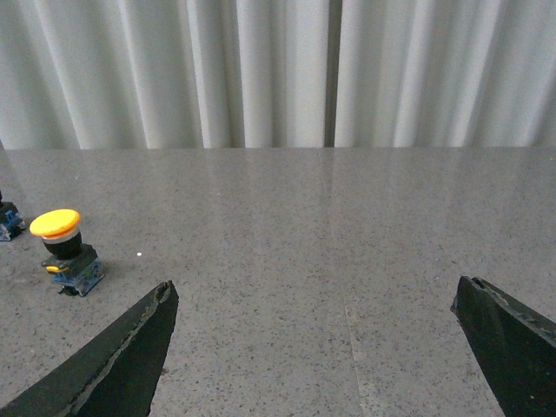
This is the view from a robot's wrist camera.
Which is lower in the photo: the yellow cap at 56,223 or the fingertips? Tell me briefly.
In the photo, the fingertips appear lower than the yellow cap at 56,223.
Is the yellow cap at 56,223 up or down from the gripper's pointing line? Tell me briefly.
Move down.
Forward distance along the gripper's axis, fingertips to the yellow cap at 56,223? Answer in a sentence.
The along-axis distance from the fingertips to the yellow cap at 56,223 works out to 17.5 centimeters.
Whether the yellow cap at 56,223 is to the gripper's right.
No
